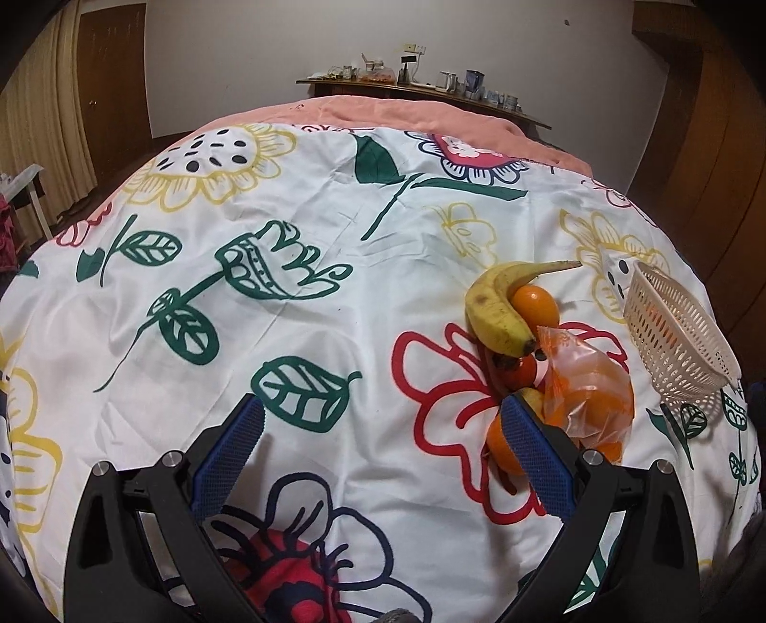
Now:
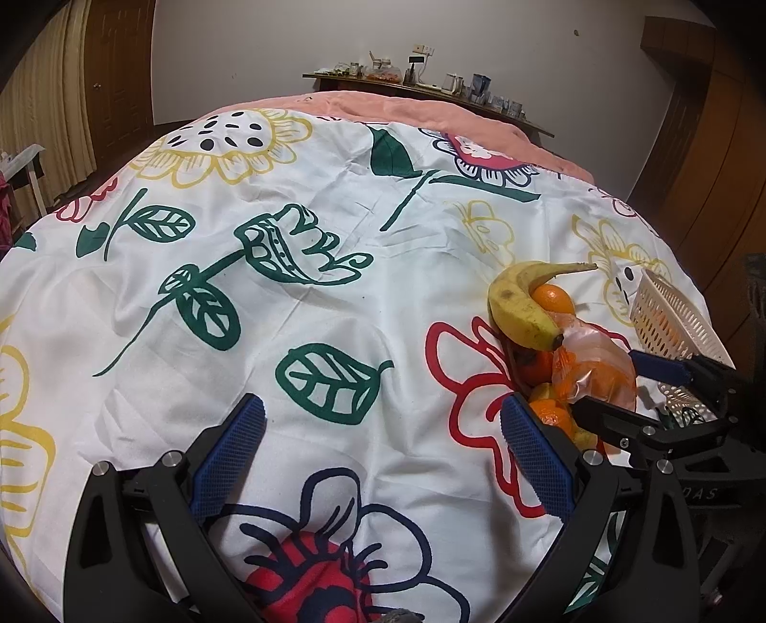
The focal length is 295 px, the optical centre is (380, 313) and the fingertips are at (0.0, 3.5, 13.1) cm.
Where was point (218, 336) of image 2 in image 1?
[197, 353]
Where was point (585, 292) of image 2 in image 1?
[572, 289]
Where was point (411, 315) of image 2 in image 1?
[383, 325]
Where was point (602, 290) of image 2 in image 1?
[590, 287]
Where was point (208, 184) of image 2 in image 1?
[193, 206]
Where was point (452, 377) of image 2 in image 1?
[416, 387]
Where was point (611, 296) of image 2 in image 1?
[600, 292]
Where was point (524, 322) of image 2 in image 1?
[494, 328]
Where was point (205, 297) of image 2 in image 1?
[185, 318]
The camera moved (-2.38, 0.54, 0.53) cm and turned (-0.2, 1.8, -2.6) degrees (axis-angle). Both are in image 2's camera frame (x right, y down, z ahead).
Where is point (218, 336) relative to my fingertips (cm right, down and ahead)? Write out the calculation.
Match in image 1: (197, 353)
Lens distortion: too large to triangulate
Depth by eye ≈ 12.0 cm
Right of the camera ≈ -7.4 cm
Down from the camera ≈ 1.0 cm
From the fingertips = (right, down, depth) − fingertips = (-7.4, 1.0, 12.0) − (0.0, 3.5, 13.1) = (-7.4, -2.5, -1.1) cm
Between the fingers? no
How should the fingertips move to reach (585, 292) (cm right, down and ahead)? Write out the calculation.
Match in image 1: (572, 289)
Lens distortion: too large to triangulate
Depth by eye ≈ 22.8 cm
Right of the camera ≈ 19.3 cm
Down from the camera ≈ -2.0 cm
From the fingertips = (right, down, depth) − fingertips = (19.3, -2.0, 22.8) − (0.0, 3.5, 13.1) = (19.3, -5.5, 9.7) cm
Between the fingers? no
